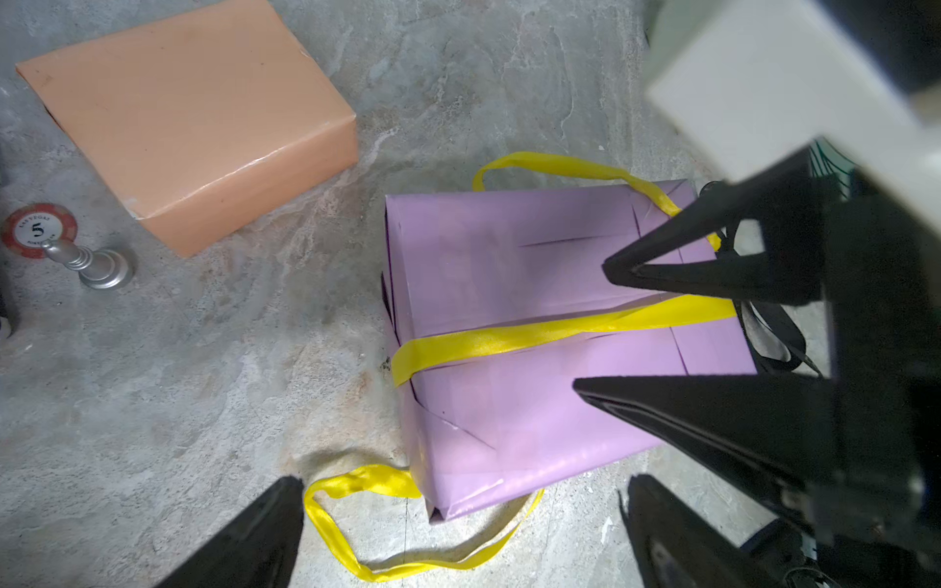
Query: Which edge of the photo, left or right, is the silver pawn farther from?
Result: Right
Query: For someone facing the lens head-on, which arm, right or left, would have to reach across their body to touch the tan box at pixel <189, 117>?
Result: Left
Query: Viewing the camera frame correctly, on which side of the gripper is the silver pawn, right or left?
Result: Left
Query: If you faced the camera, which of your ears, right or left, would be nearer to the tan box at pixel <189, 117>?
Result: Right
